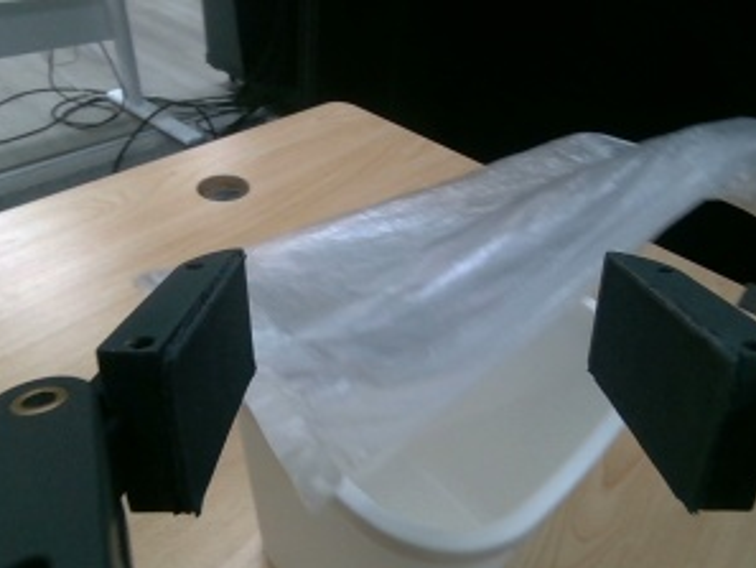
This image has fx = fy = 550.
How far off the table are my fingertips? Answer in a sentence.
The tips are 8.5in up.
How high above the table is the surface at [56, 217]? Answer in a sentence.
Its height is 0.0in.
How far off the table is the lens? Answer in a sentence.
It's 11.2in up.
